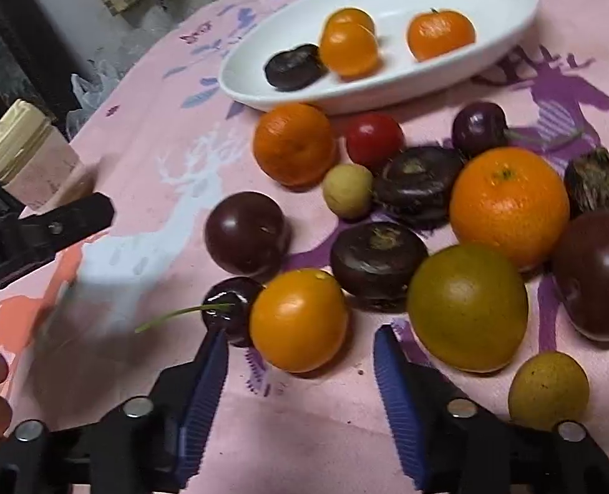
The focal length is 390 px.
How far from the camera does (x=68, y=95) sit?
1319mm

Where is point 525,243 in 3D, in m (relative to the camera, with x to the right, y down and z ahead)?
(0.069, -0.001, 0.107)

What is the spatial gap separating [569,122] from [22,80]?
5.970 feet

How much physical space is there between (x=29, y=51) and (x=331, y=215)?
5.382ft

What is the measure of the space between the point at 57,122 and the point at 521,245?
1.808m

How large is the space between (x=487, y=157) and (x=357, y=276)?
0.062 meters

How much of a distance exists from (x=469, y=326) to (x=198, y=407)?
0.242 feet

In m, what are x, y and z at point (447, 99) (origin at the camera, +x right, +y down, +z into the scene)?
(0.079, -0.080, 0.190)

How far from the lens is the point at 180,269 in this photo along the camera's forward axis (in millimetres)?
209

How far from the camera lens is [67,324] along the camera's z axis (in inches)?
8.87

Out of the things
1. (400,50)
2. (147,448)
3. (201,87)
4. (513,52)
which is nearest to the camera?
(147,448)

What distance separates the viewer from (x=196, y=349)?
0.169 meters

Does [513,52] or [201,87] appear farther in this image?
[201,87]

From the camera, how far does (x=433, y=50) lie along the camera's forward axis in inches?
7.57

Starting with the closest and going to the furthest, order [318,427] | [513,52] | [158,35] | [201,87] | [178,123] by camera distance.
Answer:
[318,427] → [513,52] → [178,123] → [201,87] → [158,35]

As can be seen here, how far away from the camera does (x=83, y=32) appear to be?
1.223 m

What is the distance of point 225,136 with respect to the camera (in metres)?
0.276

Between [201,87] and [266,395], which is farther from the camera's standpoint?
[201,87]

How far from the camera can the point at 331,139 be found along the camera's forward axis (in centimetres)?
19.4

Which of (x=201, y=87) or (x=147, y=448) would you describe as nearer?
(x=147, y=448)

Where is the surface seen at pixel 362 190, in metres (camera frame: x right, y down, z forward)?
(0.025, -0.025, 0.166)

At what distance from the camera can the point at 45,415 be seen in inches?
7.25
